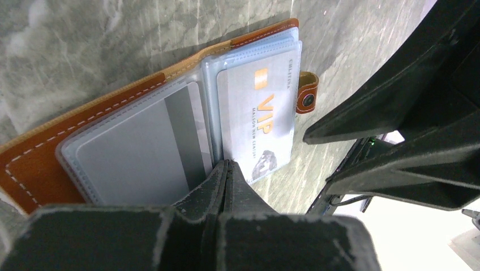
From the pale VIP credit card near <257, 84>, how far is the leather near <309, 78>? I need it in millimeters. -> 50 millimeters
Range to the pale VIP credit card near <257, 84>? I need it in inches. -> 5.2 inches
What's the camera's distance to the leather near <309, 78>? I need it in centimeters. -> 16.4 centimeters
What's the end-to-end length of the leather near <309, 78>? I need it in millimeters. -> 27 millimeters
